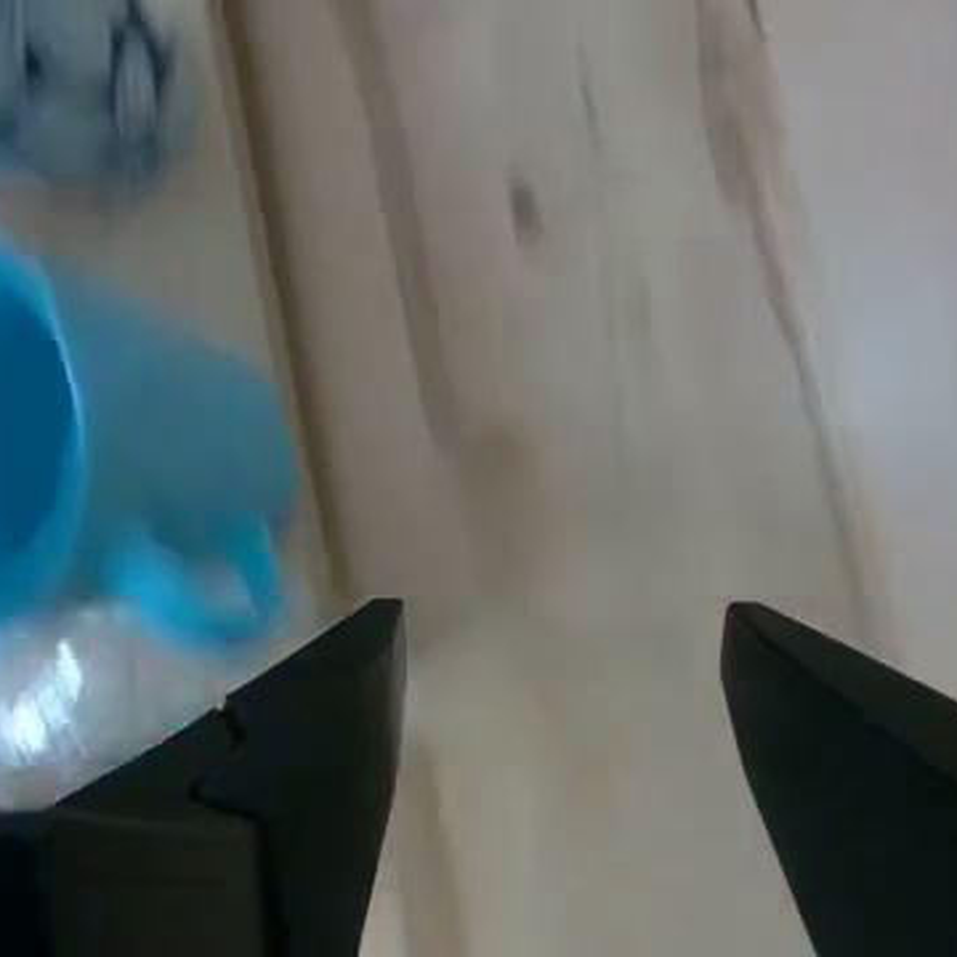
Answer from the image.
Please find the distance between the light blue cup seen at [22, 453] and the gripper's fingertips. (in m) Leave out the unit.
0.176
